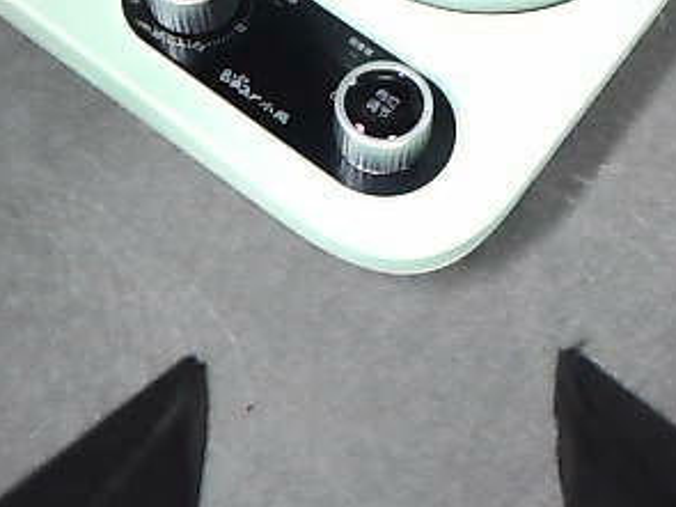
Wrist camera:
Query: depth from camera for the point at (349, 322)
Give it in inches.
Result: 15.3 in
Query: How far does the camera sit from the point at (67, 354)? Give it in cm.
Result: 38.3 cm
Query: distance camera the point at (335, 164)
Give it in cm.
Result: 34.6 cm
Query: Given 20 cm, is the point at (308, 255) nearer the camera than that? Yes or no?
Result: no
